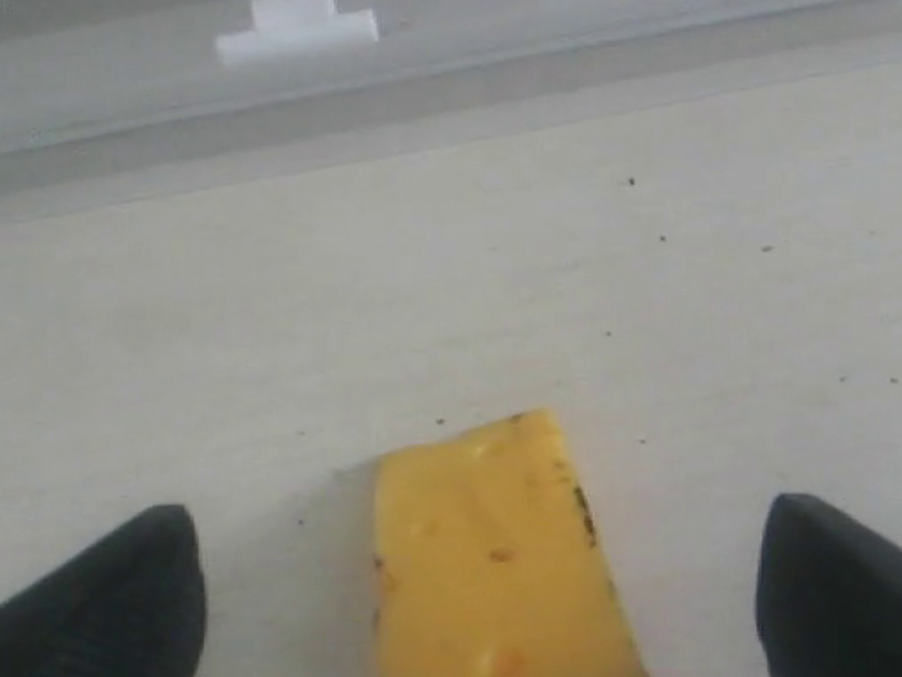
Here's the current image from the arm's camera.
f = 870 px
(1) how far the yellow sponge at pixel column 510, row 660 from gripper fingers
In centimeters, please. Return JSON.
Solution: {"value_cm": 2.1}
